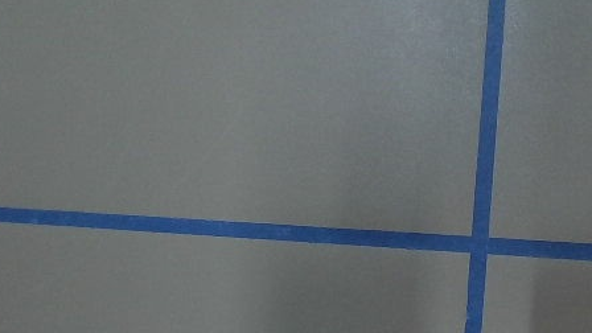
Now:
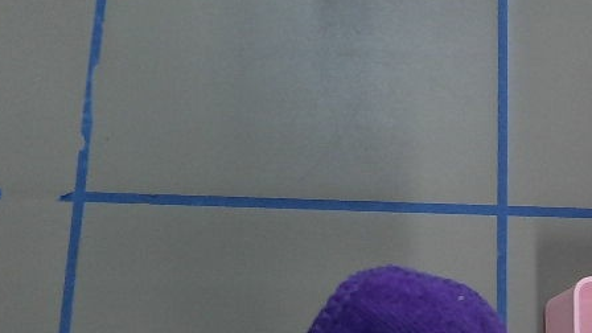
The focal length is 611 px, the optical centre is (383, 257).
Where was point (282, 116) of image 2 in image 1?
[152, 93]
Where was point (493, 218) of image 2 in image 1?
[466, 257]
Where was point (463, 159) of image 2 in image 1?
[420, 159]
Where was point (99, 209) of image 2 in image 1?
out of view
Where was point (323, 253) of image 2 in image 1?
[197, 301]
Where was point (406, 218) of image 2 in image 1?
[324, 253]
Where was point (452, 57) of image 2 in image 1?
out of view
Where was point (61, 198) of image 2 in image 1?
out of view
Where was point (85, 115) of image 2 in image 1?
out of view
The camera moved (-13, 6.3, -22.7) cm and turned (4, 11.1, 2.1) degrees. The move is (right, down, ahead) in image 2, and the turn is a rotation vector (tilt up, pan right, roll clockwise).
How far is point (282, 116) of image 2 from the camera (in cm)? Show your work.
In image 1: (152, 93)
Lens distortion: small
Without the rotation = (152, 93) rotated by (-4, -11.1, -2.1) degrees = (4, 136)
Parallax in x = 4 - 282 = -278 px
Pixels from centre = 4 - 383 = -379 px
Depth = (focal length * move right - pixels from centre * move ahead) / parallax = (611 * (-13) - (-379) * (-22.7)) / (-278) = (-7943 - 8603.3) / (-278) = -16546.3 / (-278) = 59.5 cm
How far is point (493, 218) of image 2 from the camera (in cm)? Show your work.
In image 1: (466, 257)
Lens distortion: small
Without the rotation = (466, 257) rotated by (-4, -11.1, -2.1) degrees = (348, 299)
Parallax in x = 348 - 493 = -145 px
Pixels from centre = 348 - 383 = -35 px
Depth = (focal length * move right - pixels from centre * move ahead) / parallax = (611 * (-13) - (-35) * (-22.7)) / (-145) = (-7943 - 794.5) / (-145) = -8737.5 / (-145) = 60.3 cm
